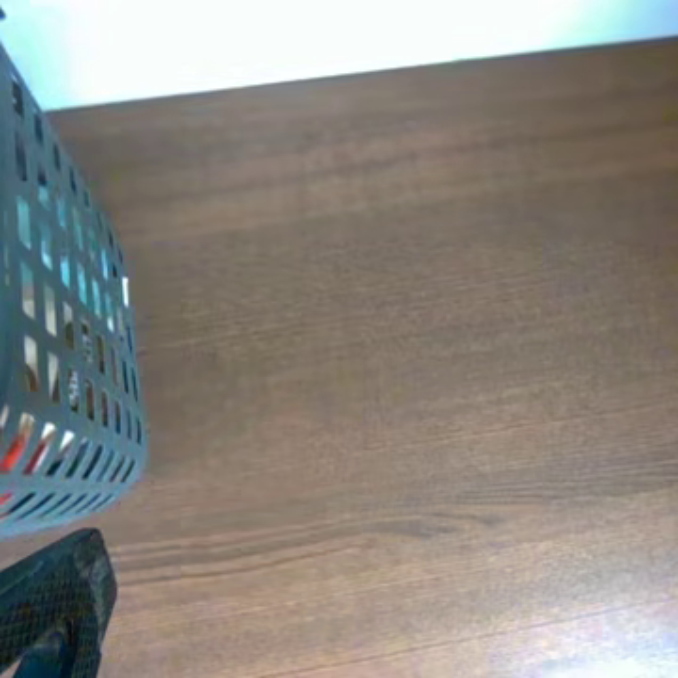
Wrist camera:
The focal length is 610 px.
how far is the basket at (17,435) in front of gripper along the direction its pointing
131 mm
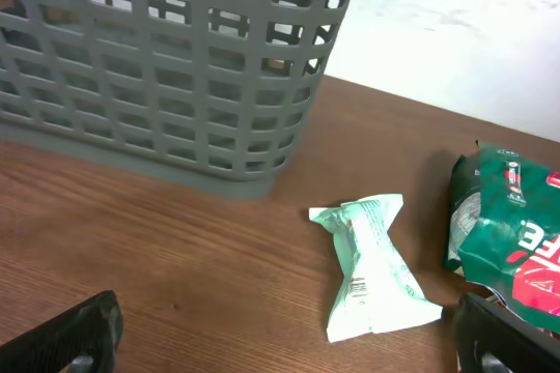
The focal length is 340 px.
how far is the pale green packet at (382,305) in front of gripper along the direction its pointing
107 mm
